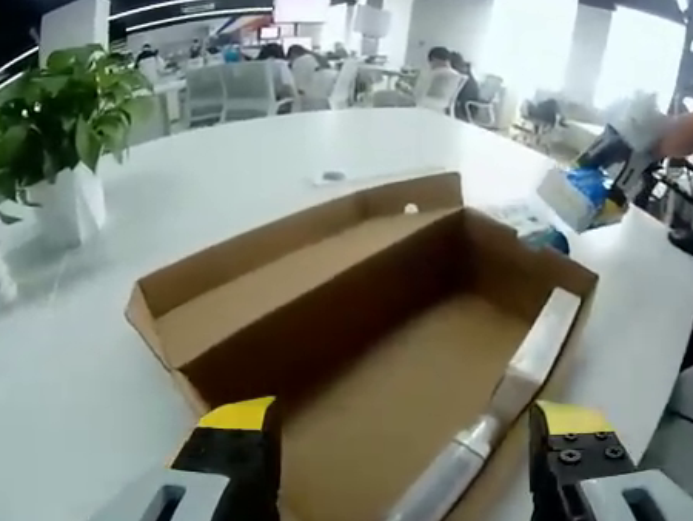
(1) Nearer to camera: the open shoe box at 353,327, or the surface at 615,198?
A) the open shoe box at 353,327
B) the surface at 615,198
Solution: A)
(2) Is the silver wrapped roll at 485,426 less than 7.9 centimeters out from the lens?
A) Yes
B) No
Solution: B)
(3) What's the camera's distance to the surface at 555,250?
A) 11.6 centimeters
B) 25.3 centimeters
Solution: B)
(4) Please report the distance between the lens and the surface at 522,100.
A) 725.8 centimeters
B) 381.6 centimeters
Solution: B)
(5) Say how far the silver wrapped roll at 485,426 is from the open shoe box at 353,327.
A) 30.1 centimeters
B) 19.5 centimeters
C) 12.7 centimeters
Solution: C)
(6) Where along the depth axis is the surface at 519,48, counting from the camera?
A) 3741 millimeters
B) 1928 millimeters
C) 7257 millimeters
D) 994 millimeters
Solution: A)
